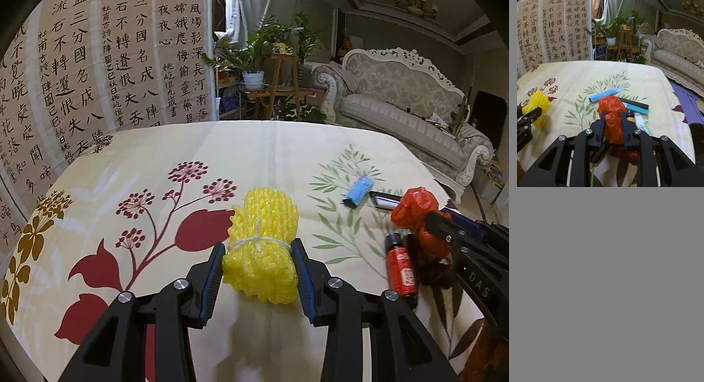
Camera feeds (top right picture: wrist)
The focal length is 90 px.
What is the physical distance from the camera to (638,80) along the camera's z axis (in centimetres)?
28.6

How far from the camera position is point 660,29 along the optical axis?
10.564 feet

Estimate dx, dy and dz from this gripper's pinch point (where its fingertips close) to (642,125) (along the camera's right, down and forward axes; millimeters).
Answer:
(55, 27, 26)

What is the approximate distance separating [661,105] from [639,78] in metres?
0.13

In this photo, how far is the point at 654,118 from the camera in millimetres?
175

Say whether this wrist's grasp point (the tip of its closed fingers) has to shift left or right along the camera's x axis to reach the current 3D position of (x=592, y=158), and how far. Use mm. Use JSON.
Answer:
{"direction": "left", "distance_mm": 36}

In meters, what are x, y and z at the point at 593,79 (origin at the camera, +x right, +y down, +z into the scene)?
(-0.057, -0.045, 0.289)

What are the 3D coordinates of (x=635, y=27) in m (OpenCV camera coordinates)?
(0.394, -1.052, 1.098)

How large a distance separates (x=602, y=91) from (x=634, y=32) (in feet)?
4.62

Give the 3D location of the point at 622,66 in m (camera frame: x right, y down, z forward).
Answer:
(0.051, -0.112, 0.361)

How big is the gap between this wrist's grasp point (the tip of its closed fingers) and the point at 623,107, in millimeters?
20

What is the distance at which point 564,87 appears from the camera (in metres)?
0.26

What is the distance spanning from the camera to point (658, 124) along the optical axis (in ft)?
0.53

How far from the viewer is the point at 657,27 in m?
3.25

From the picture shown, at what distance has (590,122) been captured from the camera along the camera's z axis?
0.566ft

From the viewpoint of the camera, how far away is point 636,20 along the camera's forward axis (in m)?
0.99

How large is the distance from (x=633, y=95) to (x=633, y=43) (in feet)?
4.46

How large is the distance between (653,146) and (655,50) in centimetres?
177.8

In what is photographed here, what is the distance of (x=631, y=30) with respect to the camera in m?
1.10

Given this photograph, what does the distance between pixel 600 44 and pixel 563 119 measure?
5.040ft

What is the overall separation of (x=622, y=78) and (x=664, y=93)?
0.15 metres

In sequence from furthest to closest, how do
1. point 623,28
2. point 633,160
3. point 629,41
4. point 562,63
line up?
point 629,41 → point 623,28 → point 562,63 → point 633,160

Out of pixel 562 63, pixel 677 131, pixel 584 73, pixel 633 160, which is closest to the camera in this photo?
pixel 633 160

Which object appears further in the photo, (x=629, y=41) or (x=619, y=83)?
(x=629, y=41)

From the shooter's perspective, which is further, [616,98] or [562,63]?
[562,63]

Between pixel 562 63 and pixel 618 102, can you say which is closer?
pixel 618 102

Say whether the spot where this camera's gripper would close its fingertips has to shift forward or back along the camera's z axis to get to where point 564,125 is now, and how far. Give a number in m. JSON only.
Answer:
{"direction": "forward", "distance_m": 0.034}
